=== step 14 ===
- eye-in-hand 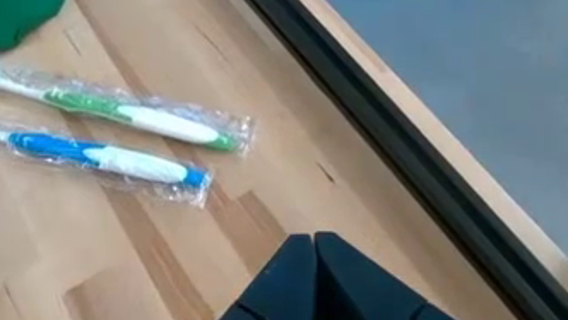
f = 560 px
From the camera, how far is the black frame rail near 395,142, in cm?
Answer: 30.6
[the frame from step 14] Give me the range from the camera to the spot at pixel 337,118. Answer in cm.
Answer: 32.7
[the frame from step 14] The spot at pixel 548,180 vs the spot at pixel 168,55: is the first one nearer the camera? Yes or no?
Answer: No
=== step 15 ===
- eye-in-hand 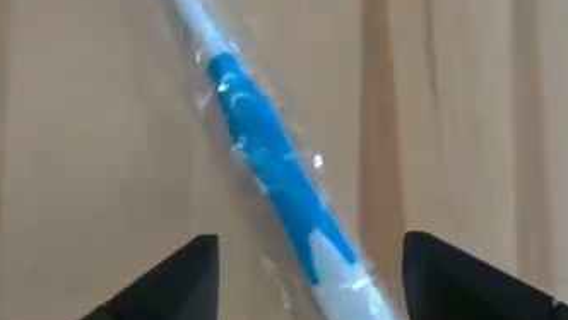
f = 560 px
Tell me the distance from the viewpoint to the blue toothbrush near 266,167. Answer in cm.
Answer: 13.9
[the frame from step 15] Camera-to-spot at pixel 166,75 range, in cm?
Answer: 14.2
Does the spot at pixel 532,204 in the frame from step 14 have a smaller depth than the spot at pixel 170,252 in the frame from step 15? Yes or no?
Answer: No
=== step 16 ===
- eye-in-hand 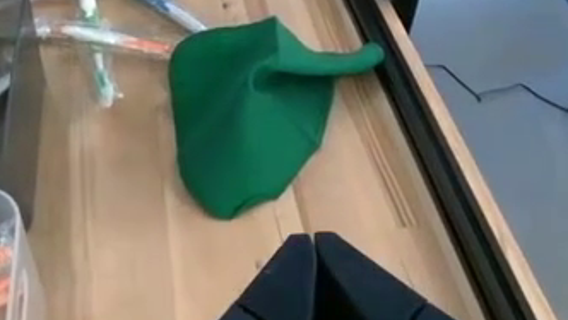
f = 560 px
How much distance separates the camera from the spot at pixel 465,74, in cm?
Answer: 186.3
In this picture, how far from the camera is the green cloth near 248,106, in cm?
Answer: 37.3
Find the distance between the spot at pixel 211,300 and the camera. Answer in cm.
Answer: 33.4
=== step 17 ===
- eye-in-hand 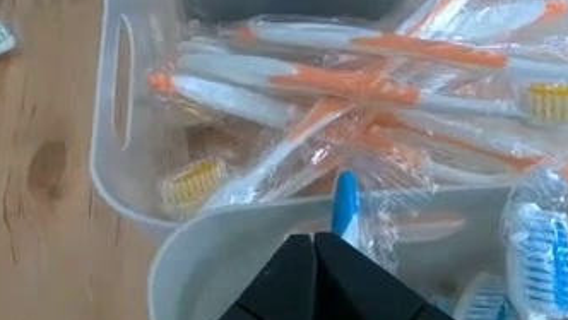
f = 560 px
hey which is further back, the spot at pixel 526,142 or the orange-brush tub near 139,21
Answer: orange-brush tub near 139,21
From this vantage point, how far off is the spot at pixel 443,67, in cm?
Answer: 20.6
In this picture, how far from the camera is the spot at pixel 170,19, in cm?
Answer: 24.2
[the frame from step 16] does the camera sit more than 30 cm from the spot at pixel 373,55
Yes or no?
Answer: Yes
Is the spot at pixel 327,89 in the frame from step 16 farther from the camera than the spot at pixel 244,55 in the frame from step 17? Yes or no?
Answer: Yes
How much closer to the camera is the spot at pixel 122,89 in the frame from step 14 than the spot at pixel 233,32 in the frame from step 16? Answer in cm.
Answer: 11.3
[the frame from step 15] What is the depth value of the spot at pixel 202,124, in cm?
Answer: 14.2
